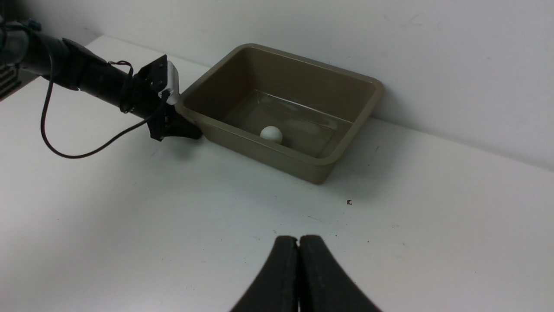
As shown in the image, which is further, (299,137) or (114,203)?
(299,137)

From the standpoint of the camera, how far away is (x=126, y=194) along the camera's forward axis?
25.68 inches

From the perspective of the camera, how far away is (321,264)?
0.095 m

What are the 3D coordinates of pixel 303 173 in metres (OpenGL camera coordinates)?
(0.029, -0.016, -0.632)

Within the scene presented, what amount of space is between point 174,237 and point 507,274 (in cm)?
47.4

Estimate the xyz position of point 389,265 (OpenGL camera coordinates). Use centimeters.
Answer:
(14.6, -14.3, -55.0)

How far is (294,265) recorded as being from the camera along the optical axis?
0.313 feet

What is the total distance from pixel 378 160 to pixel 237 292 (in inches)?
12.85

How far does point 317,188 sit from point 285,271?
0.557 m

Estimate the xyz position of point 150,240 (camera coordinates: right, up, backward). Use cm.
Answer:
(-20.3, -11.7, -59.2)

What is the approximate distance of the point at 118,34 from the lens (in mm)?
985

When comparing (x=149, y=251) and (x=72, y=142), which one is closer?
(x=149, y=251)

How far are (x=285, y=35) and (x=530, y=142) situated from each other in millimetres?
456

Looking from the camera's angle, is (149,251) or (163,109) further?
(163,109)

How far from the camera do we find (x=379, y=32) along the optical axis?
0.634 metres

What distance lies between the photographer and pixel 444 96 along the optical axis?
0.660m

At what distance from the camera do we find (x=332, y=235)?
0.586 metres

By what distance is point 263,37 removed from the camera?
762mm

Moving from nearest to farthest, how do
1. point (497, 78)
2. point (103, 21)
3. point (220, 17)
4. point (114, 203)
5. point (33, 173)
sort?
point (497, 78) → point (114, 203) → point (33, 173) → point (220, 17) → point (103, 21)

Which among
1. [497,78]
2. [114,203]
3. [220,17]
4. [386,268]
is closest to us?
[386,268]

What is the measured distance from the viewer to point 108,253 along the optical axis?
1.904 ft

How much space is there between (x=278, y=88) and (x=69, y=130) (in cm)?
41.5

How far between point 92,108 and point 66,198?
9.17 inches
